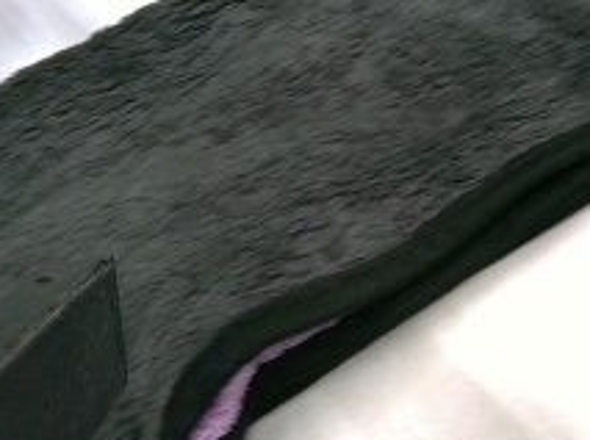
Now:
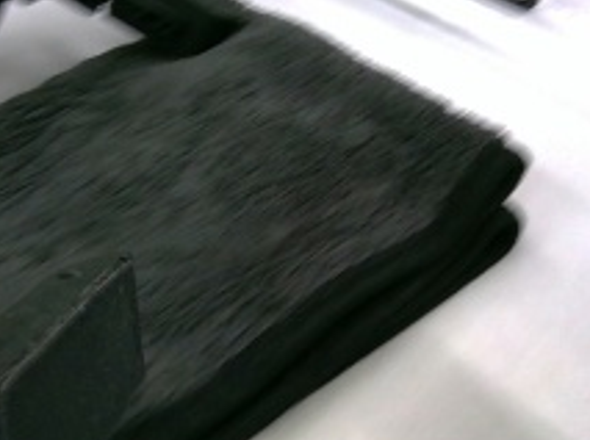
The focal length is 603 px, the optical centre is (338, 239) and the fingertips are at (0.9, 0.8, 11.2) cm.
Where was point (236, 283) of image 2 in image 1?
[422, 159]
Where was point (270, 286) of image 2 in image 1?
[455, 162]
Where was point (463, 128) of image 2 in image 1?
out of view
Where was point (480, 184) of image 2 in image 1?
out of view
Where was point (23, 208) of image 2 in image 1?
[201, 94]
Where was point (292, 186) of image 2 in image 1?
[466, 75]
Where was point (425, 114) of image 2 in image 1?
out of view
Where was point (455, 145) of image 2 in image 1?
out of view
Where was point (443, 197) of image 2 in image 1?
out of view
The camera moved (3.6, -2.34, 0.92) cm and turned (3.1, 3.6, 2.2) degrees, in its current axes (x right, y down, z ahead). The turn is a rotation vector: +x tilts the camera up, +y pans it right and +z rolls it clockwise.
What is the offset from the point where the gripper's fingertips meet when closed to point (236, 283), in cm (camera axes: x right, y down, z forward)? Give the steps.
Match in image 1: (422, 159)
Lens distortion: small
Without the rotation = (422, 159) rotated by (-3.1, -3.6, -2.2) degrees = (381, 190)
Parallax in x = 381 - 236 = 145 px
Pixels from centre = 381 - 338 = 43 px
Depth = (focal length * move right - pixels from centre * move ahead) / parallax = (603 * 3.6 - 43 * 0.92) / 145 = (2170.8 - 39.56) / 145 = 2131.24 / 145 = 14.7 cm
Right of the camera = (x - centre x) * depth / focal length = (236 - 338) * 14.7 / 603 = -2.5 cm
Down from the camera = (y - centre y) * depth / focal length = (283 - 239) * 14.7 / 603 = 1.1 cm
Offset = (right, down, depth) - fingertips = (-2.5, 1.1, 14.7) - (0.9, 0.8, 11.2) = (-3.4, 0.3, 3.5) cm
Between the fingers? no
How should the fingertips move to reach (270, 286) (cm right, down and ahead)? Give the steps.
Match in image 1: (455, 162)
Lens distortion: small
Without the rotation = (455, 162) rotated by (-3.1, -3.6, -2.2) degrees = (413, 192)
Parallax in x = 413 - 270 = 143 px
Pixels from centre = 413 - 338 = 75 px
Depth = (focal length * move right - pixels from centre * move ahead) / parallax = (603 * 3.6 - 75 * 0.92) / 143 = (2170.8 - 69) / 143 = 2101.8 / 143 = 14.7 cm
Right of the camera = (x - centre x) * depth / focal length = (270 - 338) * 14.7 / 603 = -1.7 cm
Down from the camera = (y - centre y) * depth / focal length = (286 - 239) * 14.7 / 603 = 1.1 cm
Offset = (right, down, depth) - fingertips = (-1.7, 1.1, 14.7) - (0.9, 0.8, 11.2) = (-2.6, 0.3, 3.5) cm
Between the fingers? no
